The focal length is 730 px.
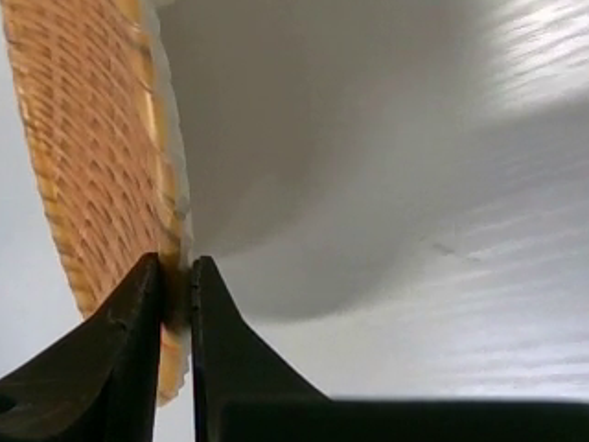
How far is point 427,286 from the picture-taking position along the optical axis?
0.202 m

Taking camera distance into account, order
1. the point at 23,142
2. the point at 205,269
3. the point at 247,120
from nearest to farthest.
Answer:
1. the point at 205,269
2. the point at 247,120
3. the point at 23,142

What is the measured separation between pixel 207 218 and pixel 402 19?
95mm

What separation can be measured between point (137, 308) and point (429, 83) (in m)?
0.105

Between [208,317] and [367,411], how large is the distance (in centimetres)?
7.2

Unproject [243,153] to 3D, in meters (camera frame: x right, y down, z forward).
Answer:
(-0.016, -0.021, 0.223)

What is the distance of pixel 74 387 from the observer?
0.079 meters

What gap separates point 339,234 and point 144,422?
118mm

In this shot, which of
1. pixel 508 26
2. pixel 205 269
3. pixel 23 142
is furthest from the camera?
pixel 23 142

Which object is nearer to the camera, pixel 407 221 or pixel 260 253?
pixel 407 221

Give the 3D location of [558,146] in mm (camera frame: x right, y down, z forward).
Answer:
(59, -17, 171)

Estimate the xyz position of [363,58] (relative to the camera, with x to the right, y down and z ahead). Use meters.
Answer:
(0.018, -0.043, 0.190)

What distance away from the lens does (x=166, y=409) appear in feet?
0.929

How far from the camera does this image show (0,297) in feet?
1.090

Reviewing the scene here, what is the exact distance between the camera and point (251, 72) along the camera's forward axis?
8.34 inches

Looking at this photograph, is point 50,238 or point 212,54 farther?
point 50,238

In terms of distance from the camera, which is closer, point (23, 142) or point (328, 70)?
point (328, 70)

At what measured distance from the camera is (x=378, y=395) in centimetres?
22.3

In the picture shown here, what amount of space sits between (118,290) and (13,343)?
250 mm

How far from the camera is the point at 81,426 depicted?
6.2 centimetres

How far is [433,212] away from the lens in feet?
0.637

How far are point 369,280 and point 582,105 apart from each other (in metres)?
0.076

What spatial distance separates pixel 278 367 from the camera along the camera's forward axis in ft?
0.292
